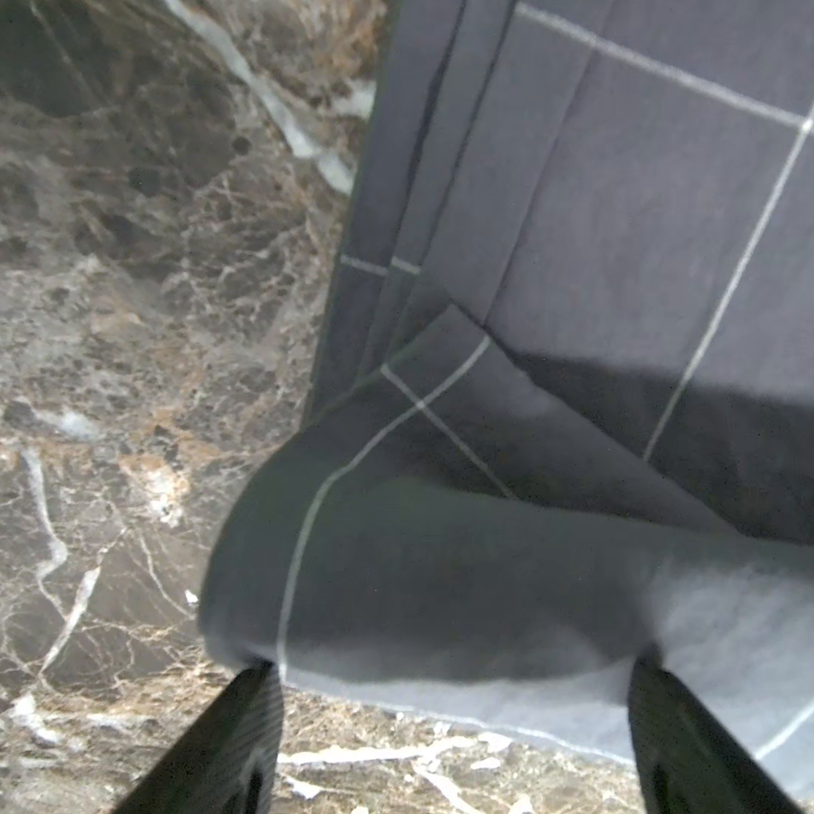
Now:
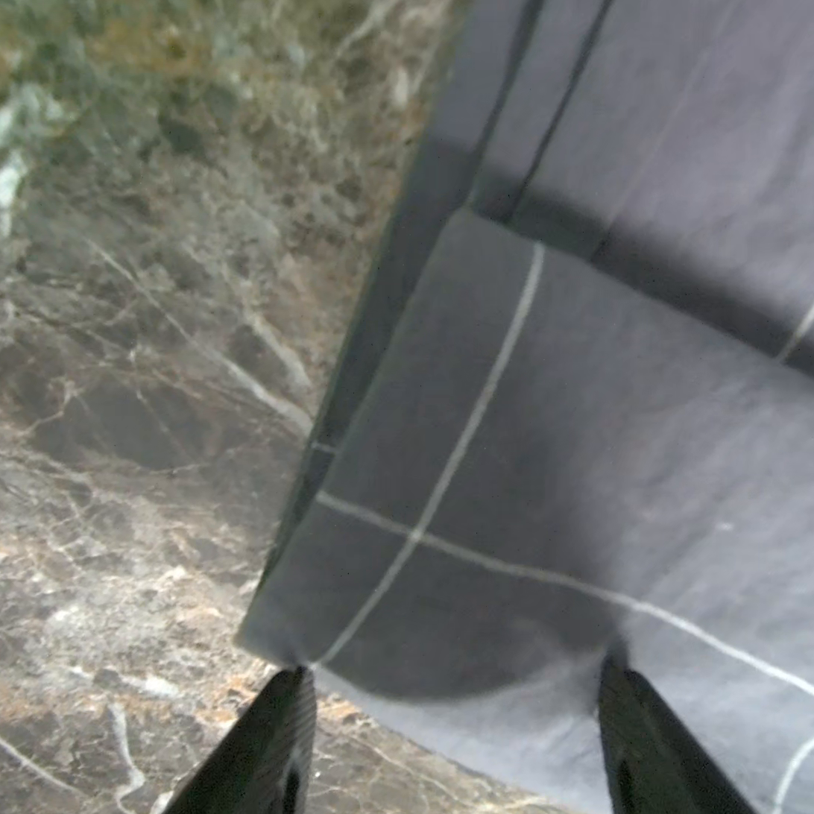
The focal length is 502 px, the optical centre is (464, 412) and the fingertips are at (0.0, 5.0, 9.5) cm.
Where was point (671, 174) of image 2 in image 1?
out of view
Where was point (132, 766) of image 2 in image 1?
[52, 535]
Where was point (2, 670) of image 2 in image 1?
out of view
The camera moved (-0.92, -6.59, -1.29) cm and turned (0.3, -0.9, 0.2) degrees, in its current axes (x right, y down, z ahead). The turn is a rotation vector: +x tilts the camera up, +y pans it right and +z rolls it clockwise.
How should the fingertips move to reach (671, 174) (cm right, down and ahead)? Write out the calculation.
In image 1: out of view, so can't triangulate
Estimated depth ≈ 7.8 cm
Right of the camera ≈ 3.2 cm
Down from the camera ≈ -3.5 cm
Offset = (right, down, depth) - fingertips = (3.2, -3.5, 7.8) - (0.0, 5.0, 9.5) = (3.2, -8.5, -1.7) cm
Would the fingertips close on that exact spot? no
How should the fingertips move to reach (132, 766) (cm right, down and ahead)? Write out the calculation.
In image 1: (52, 535)
Lens distortion: small
Without the rotation = (52, 535) rotated by (-0.3, 0.9, -0.2) degrees = (65, 538)
Shift in y = 538 - 766 = -228 px
Pixels from centre = 538 - 412 = 126 px
Depth = (focal length · move down - pixels from centre · move ahead) / shift = (502 · (-6.59) - 126 · (-1.29)) / (-228) = (-3308.18 - (-162.54)) / (-228) = -3145.64 / (-228) = 13.8 cm
Right of the camera ≈ -9.2 cm
Down from the camera ≈ 9.2 cm
Offset = (right, down, depth) - fingertips = (-9.2, 9.2, 13.8) - (0.0, 5.0, 9.5) = (-9.2, 4.2, 4.3) cm
Would the fingertips close on that exact spot? no
